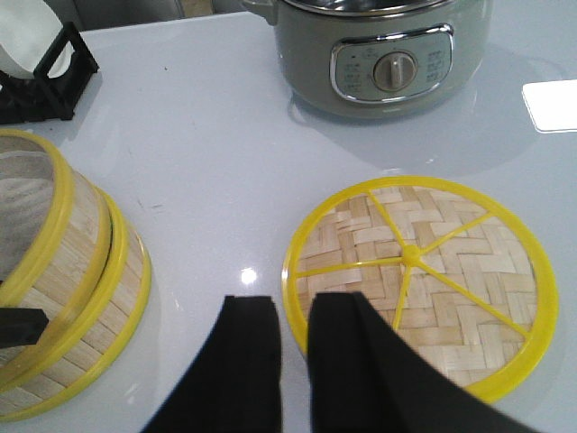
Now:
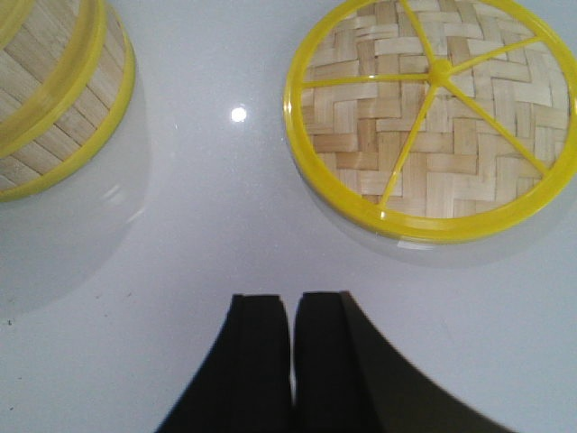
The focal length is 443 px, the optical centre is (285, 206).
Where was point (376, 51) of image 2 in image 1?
[355, 241]
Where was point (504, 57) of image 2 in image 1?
[464, 234]
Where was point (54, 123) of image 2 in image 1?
[81, 338]
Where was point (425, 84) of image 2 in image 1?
[401, 266]
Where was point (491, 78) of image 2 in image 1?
[457, 255]
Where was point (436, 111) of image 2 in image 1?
[415, 289]
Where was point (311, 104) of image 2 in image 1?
[305, 291]
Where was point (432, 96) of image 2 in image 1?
[408, 275]
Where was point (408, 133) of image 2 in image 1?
[394, 311]
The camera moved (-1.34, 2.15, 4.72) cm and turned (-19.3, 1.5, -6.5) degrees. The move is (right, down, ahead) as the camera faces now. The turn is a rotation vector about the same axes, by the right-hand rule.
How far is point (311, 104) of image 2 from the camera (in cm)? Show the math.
Match in image 1: (305, 291)
Lens distortion: small
With the camera's turn undone = (305, 291) rotated by (19.3, -1.5, 6.5) degrees = (292, 142)
Shift in y = 142 − 104 = 38 px
Pixels from centre = 142 − 206 = -64 px
Depth = (focal length × move down − pixels from centre × move ahead) ÷ shift = (443 × 2.15 − (-64) × 4.72) ÷ 38 = (952.45 − (-302.08)) ÷ 38 = 1254.53 ÷ 38 = 33.0 cm
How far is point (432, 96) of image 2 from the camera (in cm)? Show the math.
Match in image 1: (408, 275)
Lens distortion: small
With the camera's turn undone = (408, 275) rotated by (19.3, -1.5, 6.5) degrees = (395, 138)
Shift in y = 138 − 96 = 42 px
Pixels from centre = 138 − 206 = -68 px
Depth = (focal length × move down − pixels from centre × move ahead) ÷ shift = (443 × 2.15 − (-68) × 4.72) ÷ 42 = (952.45 − (-320.96)) ÷ 42 = 1273.41 ÷ 42 = 30.3 cm
